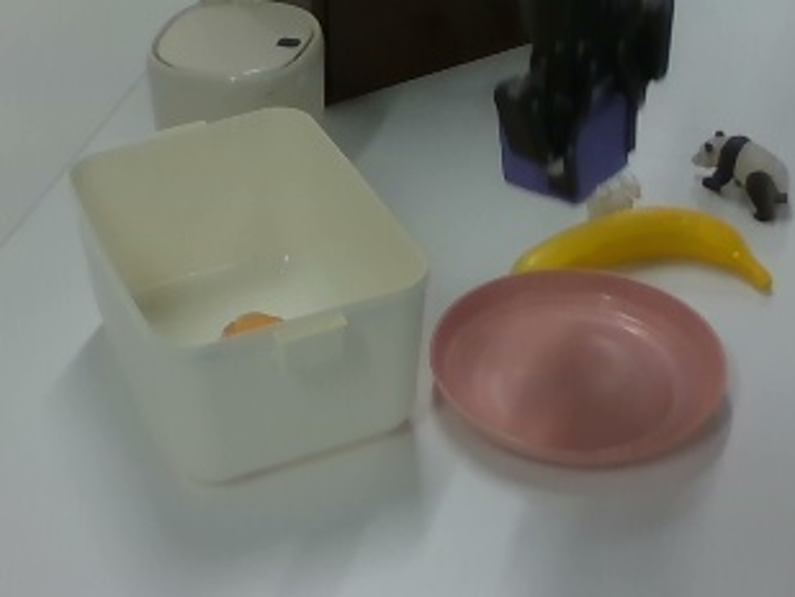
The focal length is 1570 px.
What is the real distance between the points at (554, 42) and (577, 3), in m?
0.031
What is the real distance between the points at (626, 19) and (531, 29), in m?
0.056
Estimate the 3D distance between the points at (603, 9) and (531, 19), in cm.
4.5
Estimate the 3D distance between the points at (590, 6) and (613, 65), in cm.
7.9
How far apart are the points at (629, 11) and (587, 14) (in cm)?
2.7
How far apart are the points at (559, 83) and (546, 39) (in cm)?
3.1
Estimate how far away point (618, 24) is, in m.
0.913
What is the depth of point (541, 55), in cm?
93.8
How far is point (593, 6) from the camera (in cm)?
90.1
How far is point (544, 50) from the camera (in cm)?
93.3
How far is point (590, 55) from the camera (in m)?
0.950
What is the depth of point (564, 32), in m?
0.917
